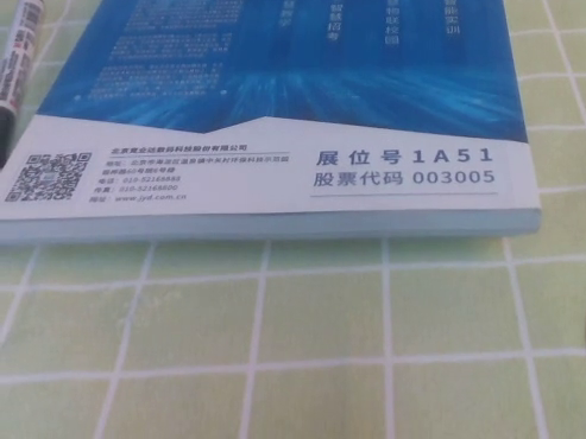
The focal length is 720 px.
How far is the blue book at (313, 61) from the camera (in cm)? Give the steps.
True size ≈ 20.6 cm
Endpoints: (66, 65), (511, 59)
Size in the image = √((511 − 66)² + (65 − 59)²) = 445 px
Depth = focal length × true size ÷ size in the image = 720 × 20.6 ÷ 445 = 33.3 cm
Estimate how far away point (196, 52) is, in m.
0.34
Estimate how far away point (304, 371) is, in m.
0.25
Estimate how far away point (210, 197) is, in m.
0.27
